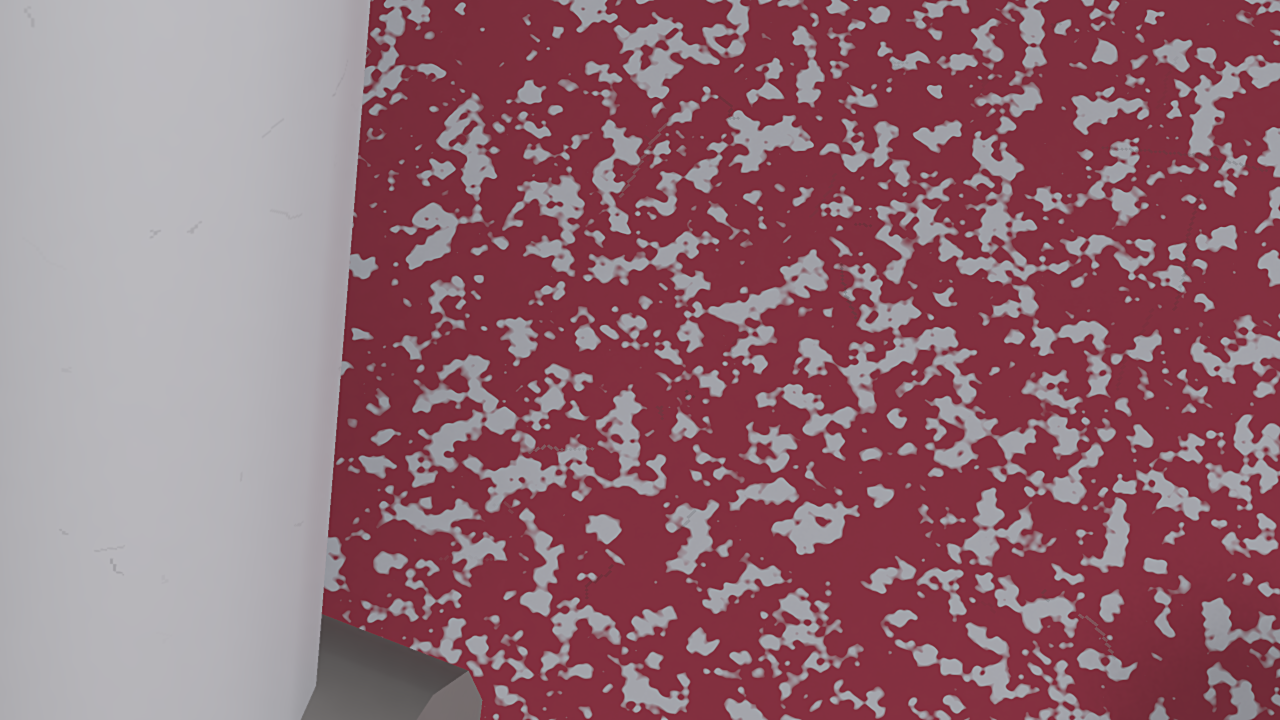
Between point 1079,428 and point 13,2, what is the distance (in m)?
0.473

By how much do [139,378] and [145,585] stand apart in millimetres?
43

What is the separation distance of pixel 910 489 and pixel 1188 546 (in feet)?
0.185

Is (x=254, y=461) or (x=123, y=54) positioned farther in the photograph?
(x=254, y=461)

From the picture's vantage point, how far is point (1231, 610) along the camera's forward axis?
3.345ft

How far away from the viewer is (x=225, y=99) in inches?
24.28

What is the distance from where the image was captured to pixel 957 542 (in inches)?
40.40

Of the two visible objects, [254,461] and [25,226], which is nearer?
[25,226]

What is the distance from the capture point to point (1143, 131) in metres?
1.074

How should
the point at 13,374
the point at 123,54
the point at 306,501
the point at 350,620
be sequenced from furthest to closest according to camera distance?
the point at 350,620 → the point at 306,501 → the point at 13,374 → the point at 123,54

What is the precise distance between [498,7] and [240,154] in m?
0.464

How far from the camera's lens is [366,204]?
1063mm

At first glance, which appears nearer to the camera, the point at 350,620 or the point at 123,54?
the point at 123,54

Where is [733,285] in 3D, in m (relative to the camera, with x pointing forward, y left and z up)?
(1.054, -0.019, 0.015)

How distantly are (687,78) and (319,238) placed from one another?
1.412 feet

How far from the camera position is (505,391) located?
3.417 ft

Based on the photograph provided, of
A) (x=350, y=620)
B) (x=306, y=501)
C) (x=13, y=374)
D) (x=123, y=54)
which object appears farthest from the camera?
(x=350, y=620)

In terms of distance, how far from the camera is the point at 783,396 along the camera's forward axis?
1042mm

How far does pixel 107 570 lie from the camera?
67.8 cm

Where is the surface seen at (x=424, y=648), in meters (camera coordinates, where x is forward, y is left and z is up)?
(1.013, 0.042, -0.057)

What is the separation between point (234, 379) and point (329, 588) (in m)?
0.364

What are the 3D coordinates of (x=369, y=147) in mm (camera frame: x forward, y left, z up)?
(1069, 56, 44)

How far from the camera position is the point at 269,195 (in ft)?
2.087
